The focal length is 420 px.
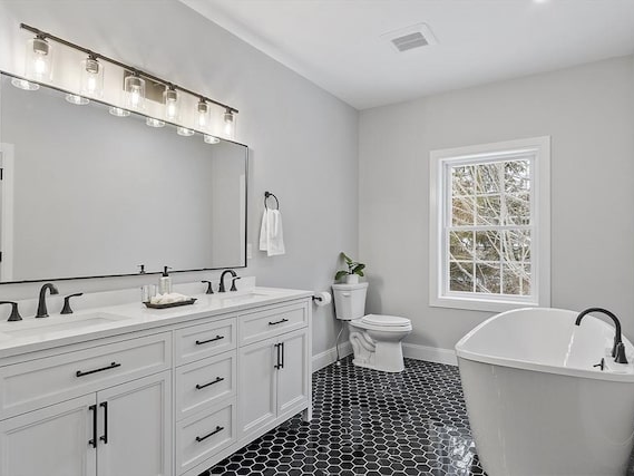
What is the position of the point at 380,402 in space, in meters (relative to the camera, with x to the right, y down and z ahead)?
(0.47, 1.22, 3.09)

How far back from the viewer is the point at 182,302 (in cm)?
218

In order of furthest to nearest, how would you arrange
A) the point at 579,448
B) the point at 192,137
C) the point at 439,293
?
the point at 439,293 > the point at 192,137 > the point at 579,448

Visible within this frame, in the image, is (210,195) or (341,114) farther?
(341,114)

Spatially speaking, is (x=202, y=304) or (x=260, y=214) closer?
(x=202, y=304)

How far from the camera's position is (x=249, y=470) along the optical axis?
2.18 m

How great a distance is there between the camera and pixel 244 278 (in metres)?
3.05

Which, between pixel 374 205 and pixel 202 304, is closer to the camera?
pixel 202 304

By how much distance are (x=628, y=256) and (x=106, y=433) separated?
147 inches

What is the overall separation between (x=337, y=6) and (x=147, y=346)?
231 centimetres

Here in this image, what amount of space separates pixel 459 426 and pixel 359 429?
66cm

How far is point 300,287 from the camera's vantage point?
12.1 ft

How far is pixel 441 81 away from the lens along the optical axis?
3880 millimetres

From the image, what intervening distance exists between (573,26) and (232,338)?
310 centimetres

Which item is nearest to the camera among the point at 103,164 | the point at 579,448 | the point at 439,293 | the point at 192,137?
the point at 579,448

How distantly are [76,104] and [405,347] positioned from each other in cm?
356

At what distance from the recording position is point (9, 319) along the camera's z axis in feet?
5.75

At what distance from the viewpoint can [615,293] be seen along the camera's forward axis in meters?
3.36

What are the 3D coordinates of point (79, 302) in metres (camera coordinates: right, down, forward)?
(-1.15, 0.31, 2.04)

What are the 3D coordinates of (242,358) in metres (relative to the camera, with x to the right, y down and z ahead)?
(-0.41, 0.66, 2.28)

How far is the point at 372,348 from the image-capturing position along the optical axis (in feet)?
12.9

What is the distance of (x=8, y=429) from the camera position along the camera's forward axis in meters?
1.34

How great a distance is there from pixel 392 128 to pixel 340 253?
1.44 m
